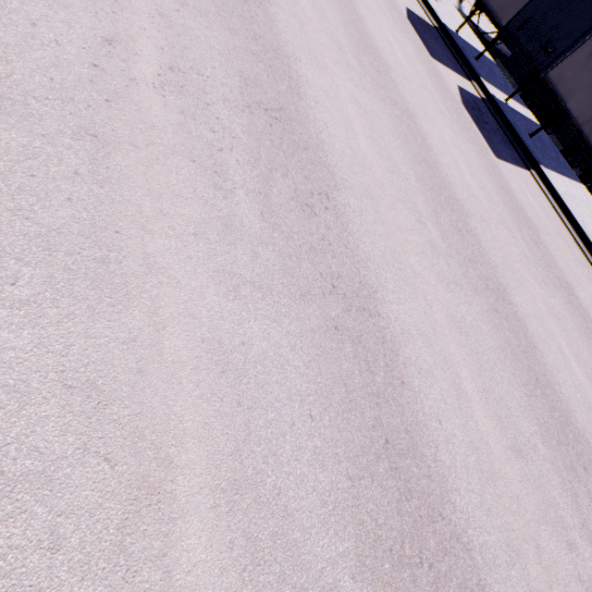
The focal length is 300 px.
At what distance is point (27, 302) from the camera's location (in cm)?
214

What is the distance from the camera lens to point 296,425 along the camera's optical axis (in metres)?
2.72

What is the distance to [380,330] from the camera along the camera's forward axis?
3.76 m

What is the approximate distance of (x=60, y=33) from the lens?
3.30 meters

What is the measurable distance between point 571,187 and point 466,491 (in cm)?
1480

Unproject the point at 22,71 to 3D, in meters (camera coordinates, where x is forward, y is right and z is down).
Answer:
(2.89, -2.67, -2.19)

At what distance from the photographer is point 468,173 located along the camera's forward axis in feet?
25.7

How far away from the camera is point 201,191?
332 centimetres

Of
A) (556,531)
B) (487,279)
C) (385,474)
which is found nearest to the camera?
(385,474)

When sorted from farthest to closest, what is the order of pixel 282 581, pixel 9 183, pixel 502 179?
pixel 502 179 > pixel 9 183 > pixel 282 581

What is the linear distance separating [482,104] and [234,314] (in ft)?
48.2

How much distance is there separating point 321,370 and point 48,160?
3211 mm

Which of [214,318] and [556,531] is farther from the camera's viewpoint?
[556,531]

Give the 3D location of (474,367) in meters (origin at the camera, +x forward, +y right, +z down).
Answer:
(4.38, 2.63, 1.06)

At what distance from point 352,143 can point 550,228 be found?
799 cm

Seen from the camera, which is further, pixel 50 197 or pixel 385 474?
pixel 385 474

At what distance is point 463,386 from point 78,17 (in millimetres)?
6744

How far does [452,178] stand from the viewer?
7.14 metres

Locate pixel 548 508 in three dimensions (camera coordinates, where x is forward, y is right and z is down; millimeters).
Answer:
(3879, 3315, 2782)

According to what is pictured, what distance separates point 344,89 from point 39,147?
19.1ft

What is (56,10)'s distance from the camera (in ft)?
11.2

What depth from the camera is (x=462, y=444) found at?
3.62 m

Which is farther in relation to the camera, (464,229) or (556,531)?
(464,229)
